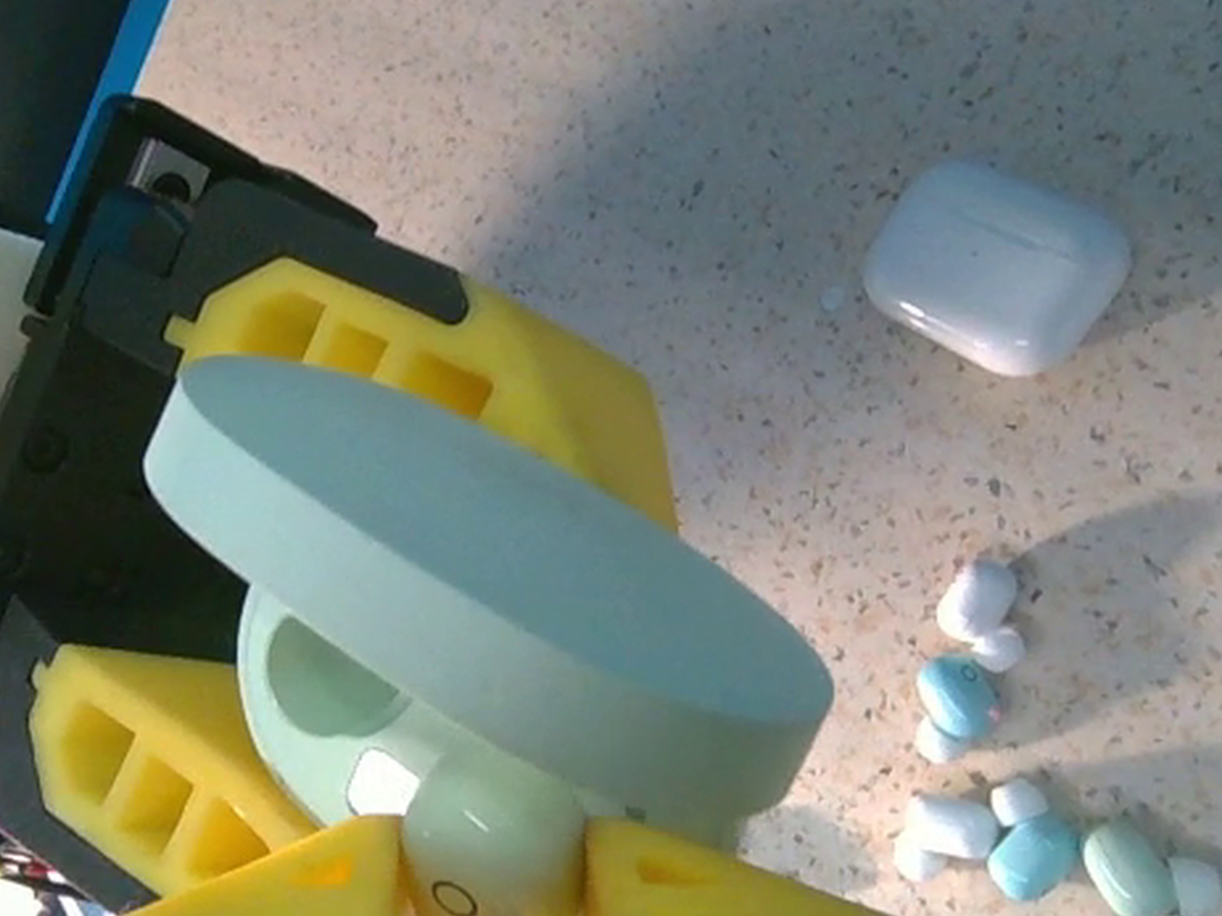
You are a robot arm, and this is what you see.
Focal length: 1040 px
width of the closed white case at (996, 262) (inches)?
about 2.3 in

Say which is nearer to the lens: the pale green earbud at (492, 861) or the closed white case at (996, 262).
the pale green earbud

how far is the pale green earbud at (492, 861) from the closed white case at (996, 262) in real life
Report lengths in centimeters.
about 23.3 cm

